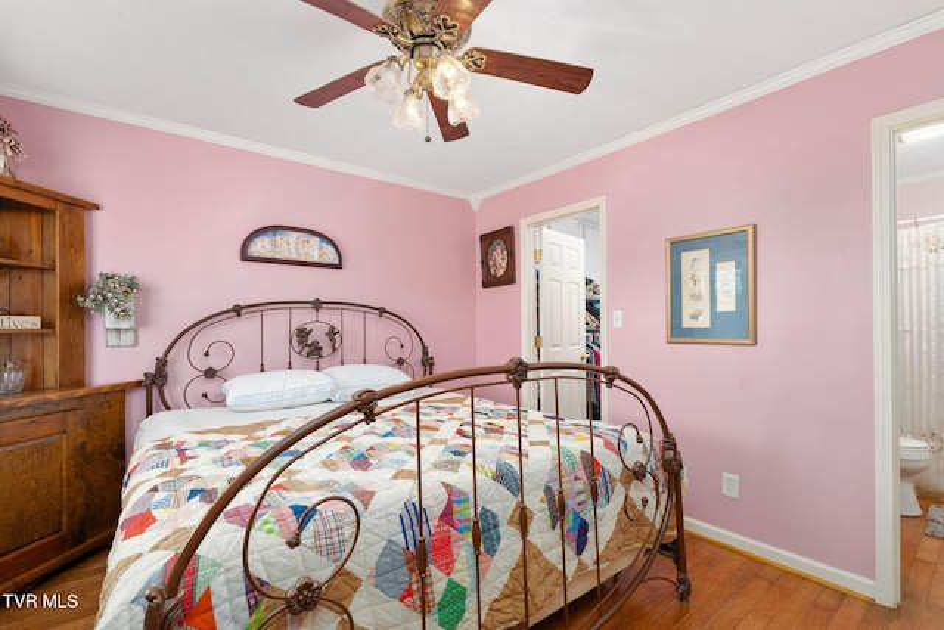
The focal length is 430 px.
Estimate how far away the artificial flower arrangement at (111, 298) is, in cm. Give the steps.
Edges: (77, 296), (135, 296)
Actual span: about 32.0 cm
Apparent span = 135 - 77 = 58 px
Depth = focal length * actual span / apparent span = 430 * 32.0 / 58 = 237.2 cm
